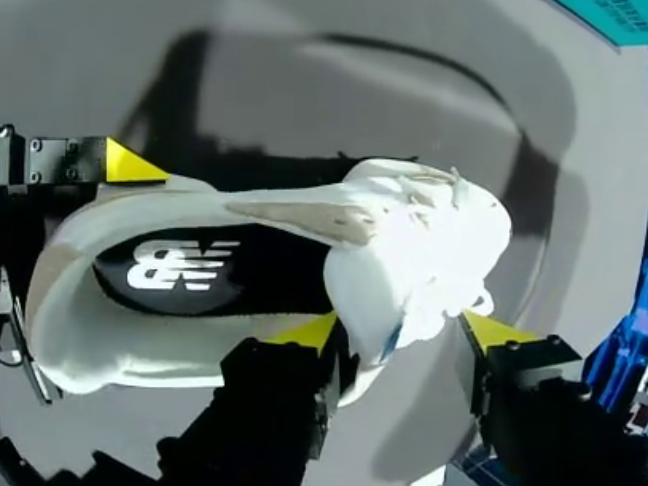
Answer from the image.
lens-to-spot at pixel x=175, y=166 distance	18 cm
farther from viewpoint the spot at pixel x=193, y=282 vs the spot at pixel x=597, y=67	the spot at pixel x=597, y=67
distance from camera to the black insole near x=188, y=268	16 cm
range to the spot at pixel x=454, y=370	32 cm
distance from camera to the spot at pixel x=402, y=88	22 cm
distance from the spot at pixel x=454, y=370 to the black insole near x=188, y=268	28 cm
estimated depth of the spot at pixel x=185, y=155	18 cm
